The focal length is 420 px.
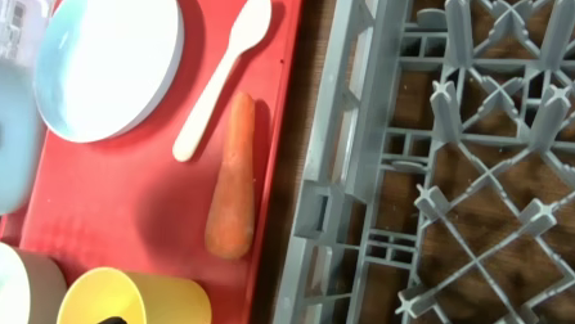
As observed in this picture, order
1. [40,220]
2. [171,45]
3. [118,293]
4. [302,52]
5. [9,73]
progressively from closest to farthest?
[9,73] → [118,293] → [302,52] → [171,45] → [40,220]

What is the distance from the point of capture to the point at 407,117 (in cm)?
29.4

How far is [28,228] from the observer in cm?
44.6

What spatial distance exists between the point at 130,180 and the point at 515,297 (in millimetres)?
332

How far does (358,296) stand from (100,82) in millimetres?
333

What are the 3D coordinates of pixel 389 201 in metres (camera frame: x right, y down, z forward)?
(0.071, 0.027, 0.285)

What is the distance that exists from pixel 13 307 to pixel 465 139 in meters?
0.434

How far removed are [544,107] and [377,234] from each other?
13.2 cm

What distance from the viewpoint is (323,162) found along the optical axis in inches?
8.39

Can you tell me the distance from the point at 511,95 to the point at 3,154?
11.95 inches

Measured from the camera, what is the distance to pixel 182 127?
0.385 meters

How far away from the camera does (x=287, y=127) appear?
34.0 cm

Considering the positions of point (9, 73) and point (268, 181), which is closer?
point (9, 73)

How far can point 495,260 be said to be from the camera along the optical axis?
24.9 centimetres

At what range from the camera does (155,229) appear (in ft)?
1.226

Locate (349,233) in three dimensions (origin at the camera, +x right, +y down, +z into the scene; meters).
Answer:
(0.042, 0.048, 0.277)

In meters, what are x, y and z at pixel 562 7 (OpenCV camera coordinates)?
(0.130, -0.074, 0.188)

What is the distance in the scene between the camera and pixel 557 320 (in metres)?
0.228

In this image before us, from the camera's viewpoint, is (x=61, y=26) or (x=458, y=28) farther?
(x=61, y=26)

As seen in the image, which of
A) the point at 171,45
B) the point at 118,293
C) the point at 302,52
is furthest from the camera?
the point at 171,45

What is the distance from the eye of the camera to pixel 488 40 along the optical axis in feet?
0.867

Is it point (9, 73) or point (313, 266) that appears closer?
point (313, 266)

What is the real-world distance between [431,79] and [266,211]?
0.506 ft
